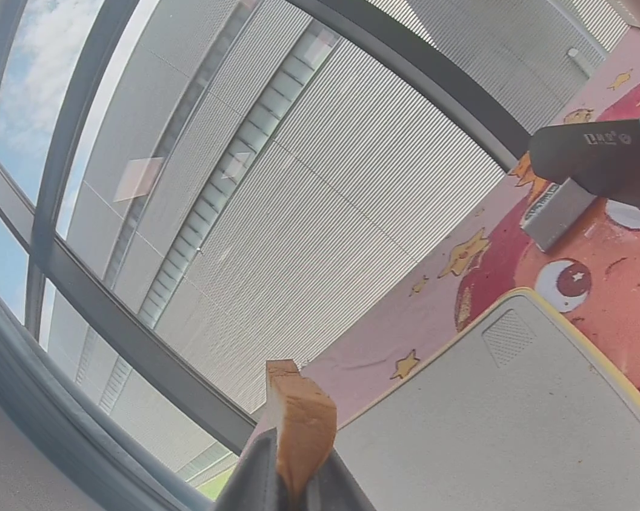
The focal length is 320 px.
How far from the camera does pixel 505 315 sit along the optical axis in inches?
8.10

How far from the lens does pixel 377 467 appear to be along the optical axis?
187 millimetres

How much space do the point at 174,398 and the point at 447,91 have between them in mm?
1360

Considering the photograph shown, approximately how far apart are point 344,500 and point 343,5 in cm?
81.6

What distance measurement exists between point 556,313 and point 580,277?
29 millimetres

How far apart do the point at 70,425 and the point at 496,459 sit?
6.057 ft

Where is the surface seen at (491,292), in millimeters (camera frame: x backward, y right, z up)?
(-250, 145, -30)

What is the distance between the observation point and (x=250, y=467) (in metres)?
0.067

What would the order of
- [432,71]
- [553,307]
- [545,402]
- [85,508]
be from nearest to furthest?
[545,402] → [553,307] → [432,71] → [85,508]

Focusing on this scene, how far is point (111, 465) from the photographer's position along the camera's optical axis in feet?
3.793

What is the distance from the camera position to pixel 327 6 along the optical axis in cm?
60.6

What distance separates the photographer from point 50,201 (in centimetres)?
106.9

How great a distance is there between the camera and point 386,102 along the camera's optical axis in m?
0.791

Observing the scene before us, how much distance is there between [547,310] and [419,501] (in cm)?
13.4

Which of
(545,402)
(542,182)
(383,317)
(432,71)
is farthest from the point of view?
(432,71)

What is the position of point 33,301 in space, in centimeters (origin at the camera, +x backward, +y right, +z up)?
(-128.0, -151.8, -22.9)

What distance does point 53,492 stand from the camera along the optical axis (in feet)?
4.794

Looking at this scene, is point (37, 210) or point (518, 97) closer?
point (518, 97)

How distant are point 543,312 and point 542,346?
0.028m

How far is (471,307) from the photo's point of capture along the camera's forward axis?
260mm

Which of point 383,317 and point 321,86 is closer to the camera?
point 383,317

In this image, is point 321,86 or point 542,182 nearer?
point 542,182

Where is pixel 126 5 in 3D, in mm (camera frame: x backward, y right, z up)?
(-768, -612, 836)
